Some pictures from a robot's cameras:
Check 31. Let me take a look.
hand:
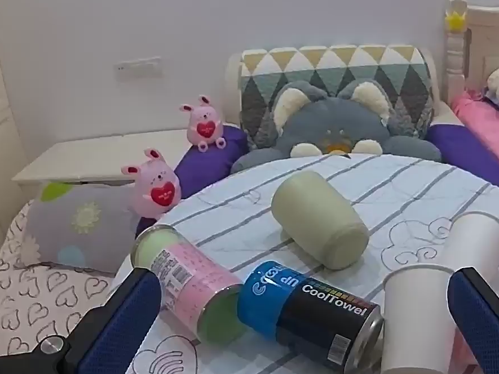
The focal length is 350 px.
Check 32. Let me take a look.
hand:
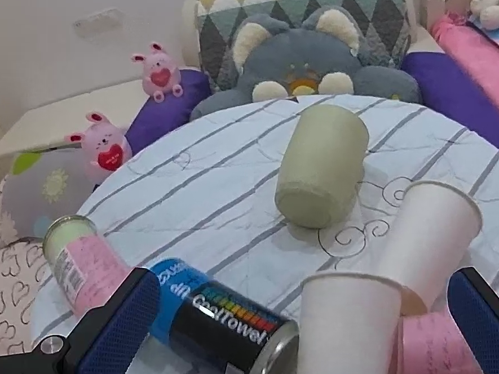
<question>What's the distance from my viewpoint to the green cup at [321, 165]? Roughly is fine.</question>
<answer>30 cm</answer>
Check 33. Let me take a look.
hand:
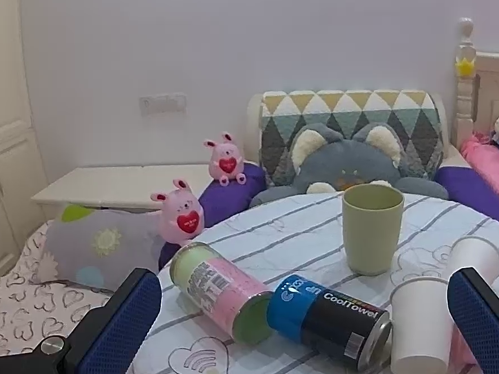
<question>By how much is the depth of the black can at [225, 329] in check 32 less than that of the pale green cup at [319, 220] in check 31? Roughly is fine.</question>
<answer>17 cm</answer>
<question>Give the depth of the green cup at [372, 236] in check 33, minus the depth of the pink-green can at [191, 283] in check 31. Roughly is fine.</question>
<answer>13 cm</answer>
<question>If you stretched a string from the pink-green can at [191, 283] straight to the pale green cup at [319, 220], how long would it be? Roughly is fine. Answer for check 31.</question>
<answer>15 cm</answer>
